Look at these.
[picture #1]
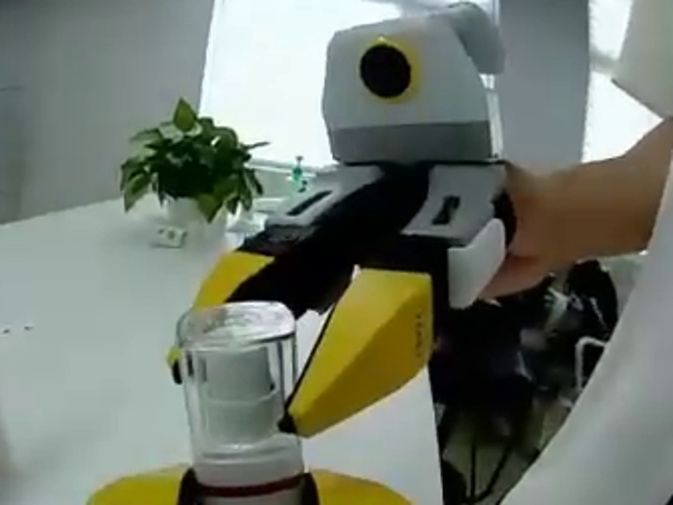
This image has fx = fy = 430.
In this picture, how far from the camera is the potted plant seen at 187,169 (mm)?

about 990 millimetres

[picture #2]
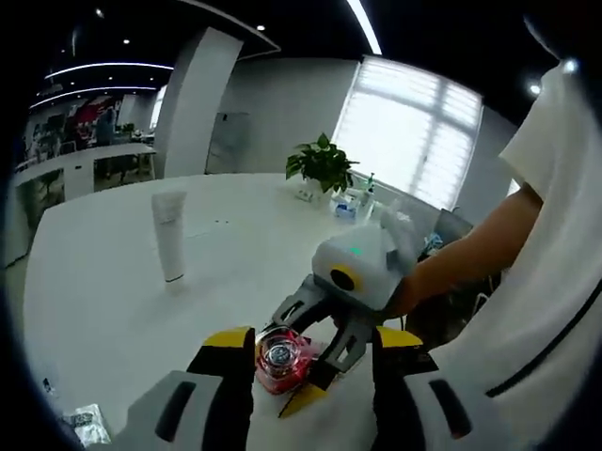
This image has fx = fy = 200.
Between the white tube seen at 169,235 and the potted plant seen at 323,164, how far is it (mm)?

about 855 millimetres

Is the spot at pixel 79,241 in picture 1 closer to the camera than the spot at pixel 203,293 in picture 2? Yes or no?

no

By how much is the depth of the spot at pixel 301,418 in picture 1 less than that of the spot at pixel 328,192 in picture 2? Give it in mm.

1008 millimetres

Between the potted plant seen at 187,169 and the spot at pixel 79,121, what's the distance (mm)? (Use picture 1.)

about 2020 millimetres

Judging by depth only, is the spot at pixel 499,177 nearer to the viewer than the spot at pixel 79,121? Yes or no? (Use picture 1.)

yes

